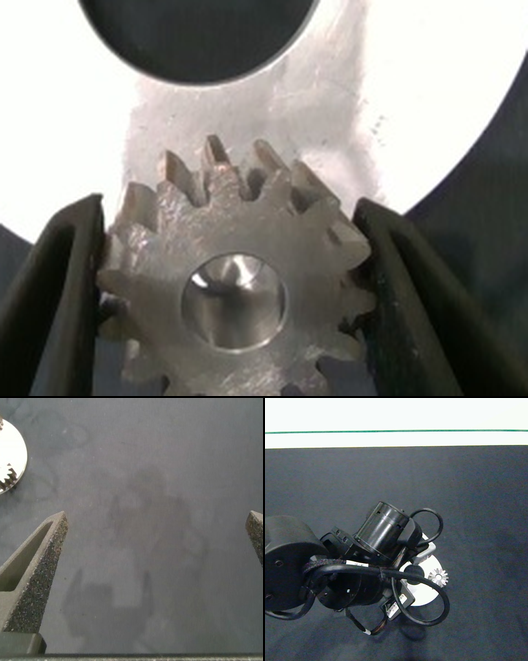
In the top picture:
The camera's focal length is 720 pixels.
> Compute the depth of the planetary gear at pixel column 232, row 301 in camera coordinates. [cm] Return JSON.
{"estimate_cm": 11.6}
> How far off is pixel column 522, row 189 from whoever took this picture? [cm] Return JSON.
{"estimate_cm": 17.2}
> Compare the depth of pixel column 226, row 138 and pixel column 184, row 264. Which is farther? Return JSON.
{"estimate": "pixel column 226, row 138"}
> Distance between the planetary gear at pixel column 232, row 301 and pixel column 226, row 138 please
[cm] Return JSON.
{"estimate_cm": 4.7}
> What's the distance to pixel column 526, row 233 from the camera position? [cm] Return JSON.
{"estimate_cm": 17.5}
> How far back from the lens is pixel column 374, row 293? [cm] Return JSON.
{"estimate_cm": 11.0}
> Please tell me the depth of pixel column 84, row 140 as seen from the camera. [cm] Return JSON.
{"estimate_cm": 14.8}
